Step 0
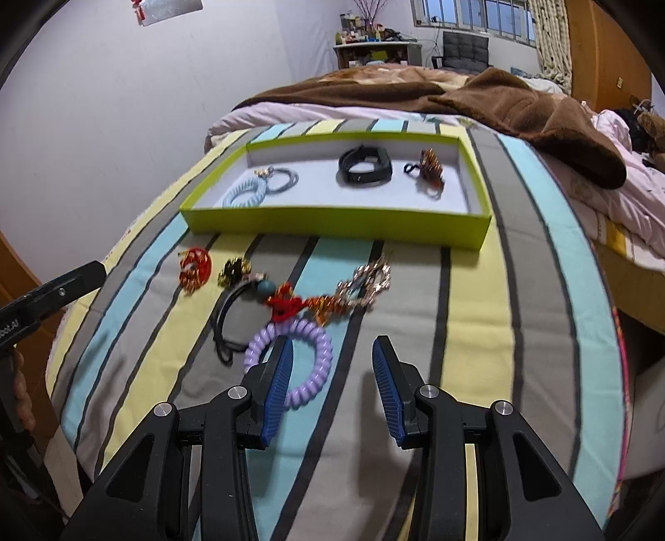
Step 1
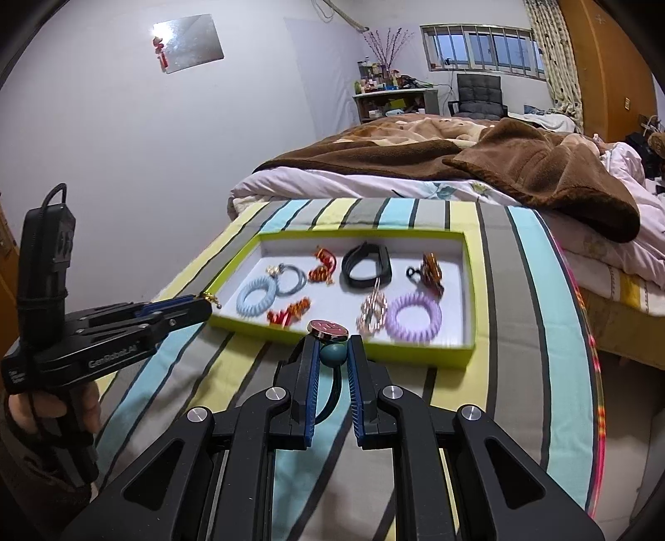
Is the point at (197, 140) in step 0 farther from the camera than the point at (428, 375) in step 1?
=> yep
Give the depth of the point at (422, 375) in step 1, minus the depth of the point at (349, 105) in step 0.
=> -41.0 centimetres
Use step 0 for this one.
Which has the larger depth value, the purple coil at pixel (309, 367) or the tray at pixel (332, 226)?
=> the tray
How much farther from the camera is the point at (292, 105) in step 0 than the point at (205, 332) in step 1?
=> 33.0 centimetres
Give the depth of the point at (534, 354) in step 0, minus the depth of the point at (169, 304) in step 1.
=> -5.5 centimetres
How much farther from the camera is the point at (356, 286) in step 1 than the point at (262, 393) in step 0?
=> 18.8 centimetres
